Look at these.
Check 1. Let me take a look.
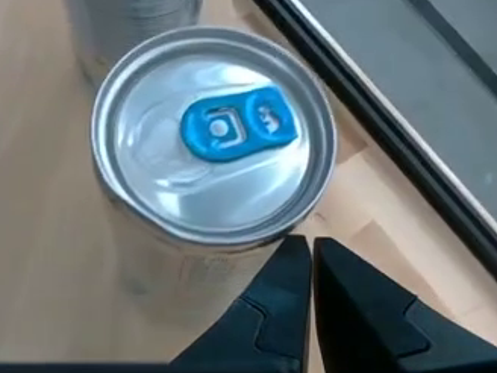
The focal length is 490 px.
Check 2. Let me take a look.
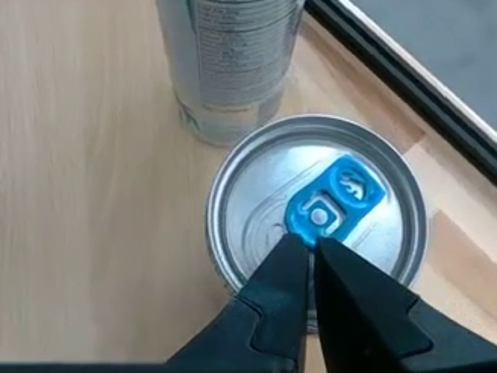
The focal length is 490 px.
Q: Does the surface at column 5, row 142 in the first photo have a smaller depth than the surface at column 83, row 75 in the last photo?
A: yes
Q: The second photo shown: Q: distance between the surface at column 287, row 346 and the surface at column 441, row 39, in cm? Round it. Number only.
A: 160
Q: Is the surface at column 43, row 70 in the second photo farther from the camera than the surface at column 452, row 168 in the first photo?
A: no
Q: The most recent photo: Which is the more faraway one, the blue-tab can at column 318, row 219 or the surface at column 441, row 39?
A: surface at column 441, row 39
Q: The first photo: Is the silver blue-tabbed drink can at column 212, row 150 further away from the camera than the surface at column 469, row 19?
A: no
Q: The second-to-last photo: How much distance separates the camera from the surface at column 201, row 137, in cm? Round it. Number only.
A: 11
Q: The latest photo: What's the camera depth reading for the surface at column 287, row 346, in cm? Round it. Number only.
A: 6
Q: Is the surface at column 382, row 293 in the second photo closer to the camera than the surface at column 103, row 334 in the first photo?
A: yes
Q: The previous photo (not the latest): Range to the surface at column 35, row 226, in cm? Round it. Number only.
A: 22
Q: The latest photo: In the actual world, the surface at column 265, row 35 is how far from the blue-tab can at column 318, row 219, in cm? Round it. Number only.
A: 8
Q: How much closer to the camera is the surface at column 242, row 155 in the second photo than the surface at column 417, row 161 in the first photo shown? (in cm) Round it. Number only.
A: 29
